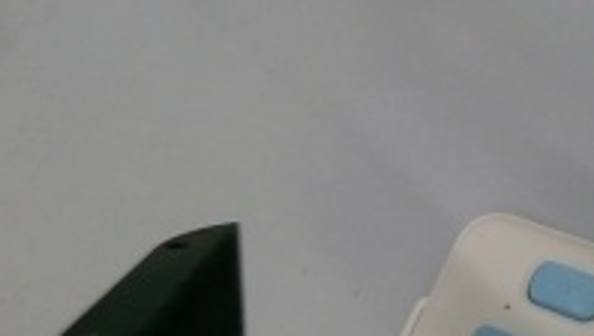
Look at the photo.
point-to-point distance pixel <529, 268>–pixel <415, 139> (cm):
7.4
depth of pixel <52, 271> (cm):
24.7
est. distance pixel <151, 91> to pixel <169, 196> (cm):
5.1
